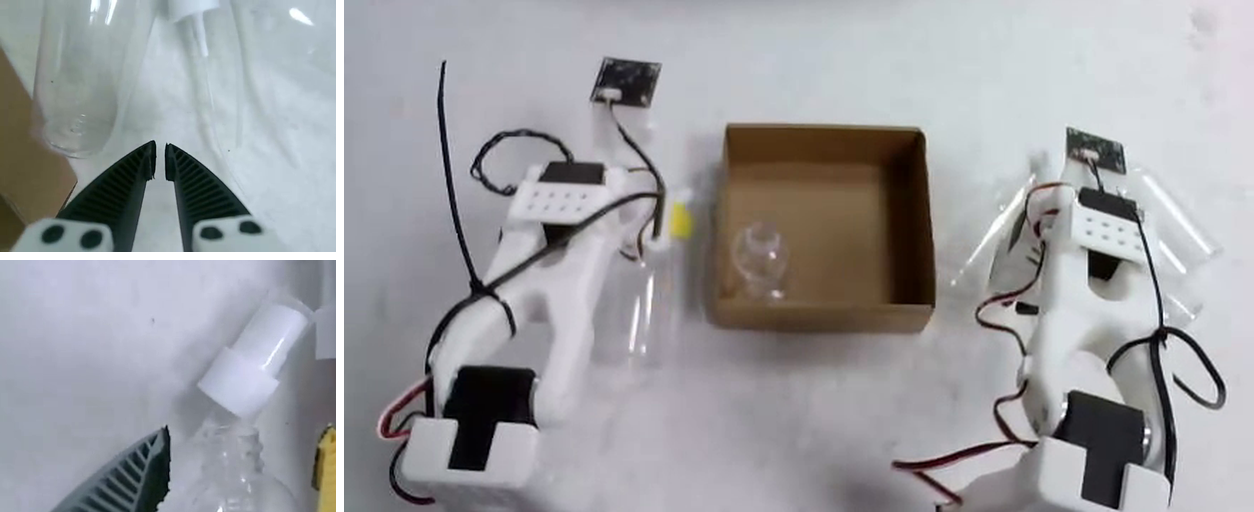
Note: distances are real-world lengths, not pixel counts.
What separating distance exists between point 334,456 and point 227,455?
0.169 ft

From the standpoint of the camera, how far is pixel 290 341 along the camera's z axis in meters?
0.14

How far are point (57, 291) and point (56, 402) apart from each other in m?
0.04

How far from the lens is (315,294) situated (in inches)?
5.86

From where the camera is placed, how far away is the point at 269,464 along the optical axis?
0.522 ft

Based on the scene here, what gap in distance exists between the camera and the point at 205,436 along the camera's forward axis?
0.526 feet

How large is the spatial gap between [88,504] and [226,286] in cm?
9.6

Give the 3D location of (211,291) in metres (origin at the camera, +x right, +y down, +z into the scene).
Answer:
(0.017, -0.037, 0.155)

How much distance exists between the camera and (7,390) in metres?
0.17

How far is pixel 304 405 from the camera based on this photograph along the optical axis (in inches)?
6.11

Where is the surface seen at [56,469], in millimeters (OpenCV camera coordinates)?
(-45, 34, 169)

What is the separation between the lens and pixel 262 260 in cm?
15.1

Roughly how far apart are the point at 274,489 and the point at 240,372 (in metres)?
0.05

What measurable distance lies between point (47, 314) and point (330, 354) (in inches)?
4.28

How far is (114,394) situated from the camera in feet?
0.54

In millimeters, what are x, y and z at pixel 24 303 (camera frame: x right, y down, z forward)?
(-56, -33, 165)

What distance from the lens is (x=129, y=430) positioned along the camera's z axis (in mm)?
164

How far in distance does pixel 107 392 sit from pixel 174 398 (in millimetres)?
27
